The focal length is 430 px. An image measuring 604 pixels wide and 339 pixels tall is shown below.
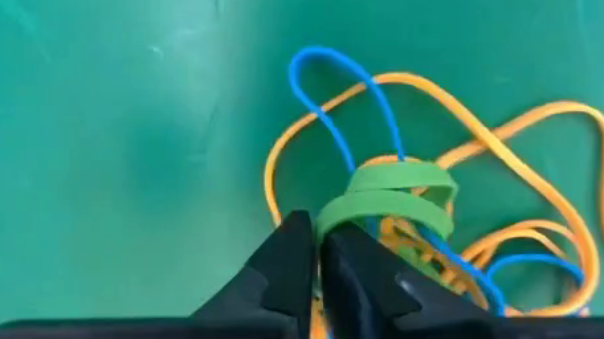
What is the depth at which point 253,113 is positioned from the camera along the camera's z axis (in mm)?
119

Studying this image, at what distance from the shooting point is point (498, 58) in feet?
0.386

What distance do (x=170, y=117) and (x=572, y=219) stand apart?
11.8cm

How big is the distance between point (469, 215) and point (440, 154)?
0.021m

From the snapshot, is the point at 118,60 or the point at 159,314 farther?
the point at 159,314

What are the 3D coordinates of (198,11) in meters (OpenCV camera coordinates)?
(-0.028, -0.042, 0.111)

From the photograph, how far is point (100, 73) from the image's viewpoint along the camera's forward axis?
11.4 centimetres

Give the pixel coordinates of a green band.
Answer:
(396,186)

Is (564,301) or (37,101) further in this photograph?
(564,301)

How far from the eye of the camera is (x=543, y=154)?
4.92 inches

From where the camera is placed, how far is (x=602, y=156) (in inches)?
4.95

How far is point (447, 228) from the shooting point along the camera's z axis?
0.101m

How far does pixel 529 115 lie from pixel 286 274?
0.089 meters

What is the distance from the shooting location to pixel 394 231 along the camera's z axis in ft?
0.380

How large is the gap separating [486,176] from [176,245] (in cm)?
9.3

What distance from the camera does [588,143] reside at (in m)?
0.125

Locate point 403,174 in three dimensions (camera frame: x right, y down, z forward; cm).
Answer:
(2.4, 0.1, 10.5)
